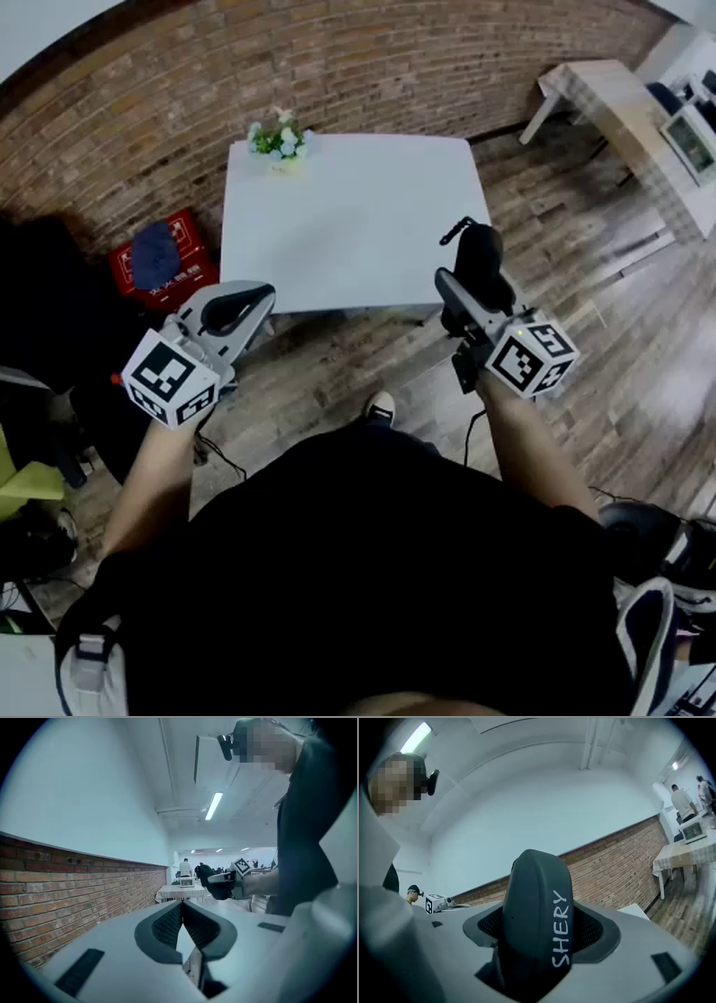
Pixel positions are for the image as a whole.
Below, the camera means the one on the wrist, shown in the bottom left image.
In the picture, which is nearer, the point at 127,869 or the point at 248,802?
the point at 127,869

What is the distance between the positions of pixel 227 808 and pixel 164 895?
338.1cm

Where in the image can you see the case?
(214, 882)

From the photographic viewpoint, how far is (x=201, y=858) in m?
5.593

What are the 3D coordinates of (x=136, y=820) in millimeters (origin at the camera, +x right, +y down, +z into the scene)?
(-610, -577, 1074)

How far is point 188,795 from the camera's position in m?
1.942

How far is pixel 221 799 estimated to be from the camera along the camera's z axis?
6.577ft

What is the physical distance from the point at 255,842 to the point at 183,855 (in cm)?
448.1

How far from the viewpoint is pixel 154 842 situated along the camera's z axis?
1.860 metres

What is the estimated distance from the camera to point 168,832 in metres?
3.712

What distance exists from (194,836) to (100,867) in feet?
11.400

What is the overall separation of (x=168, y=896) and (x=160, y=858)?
104.2cm

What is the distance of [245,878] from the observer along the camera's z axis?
0.261 metres

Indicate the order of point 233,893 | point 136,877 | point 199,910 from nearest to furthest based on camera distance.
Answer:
1. point 199,910
2. point 233,893
3. point 136,877

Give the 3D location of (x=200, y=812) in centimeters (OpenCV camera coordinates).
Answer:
(61.6, -137.9, 216.0)

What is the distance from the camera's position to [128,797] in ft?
2.711

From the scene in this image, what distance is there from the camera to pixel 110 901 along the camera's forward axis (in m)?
0.706

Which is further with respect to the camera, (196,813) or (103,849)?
(196,813)
